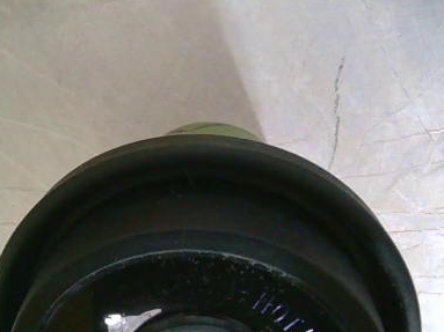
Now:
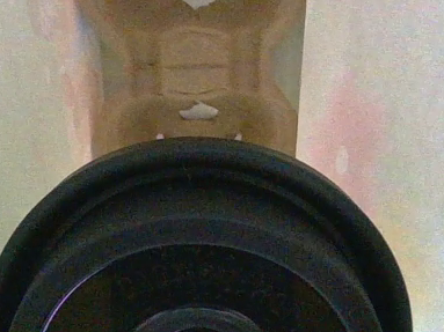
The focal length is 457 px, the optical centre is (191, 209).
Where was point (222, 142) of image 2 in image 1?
moved
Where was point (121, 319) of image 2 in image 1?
moved
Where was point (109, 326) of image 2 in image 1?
moved
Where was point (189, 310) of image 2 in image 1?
moved
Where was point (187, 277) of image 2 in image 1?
moved
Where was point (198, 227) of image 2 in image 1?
moved
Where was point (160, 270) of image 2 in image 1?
moved
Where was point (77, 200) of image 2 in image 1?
on the gripper
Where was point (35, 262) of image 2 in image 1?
on the gripper
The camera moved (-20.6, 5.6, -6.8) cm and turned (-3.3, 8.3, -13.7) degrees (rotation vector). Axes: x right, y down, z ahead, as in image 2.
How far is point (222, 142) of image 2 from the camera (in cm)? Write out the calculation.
In image 1: it moved, so can't triangulate
Estimated depth ~ 8.3 cm
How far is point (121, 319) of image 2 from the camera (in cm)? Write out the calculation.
In image 1: it moved, so can't triangulate
Estimated depth ~ 7.6 cm
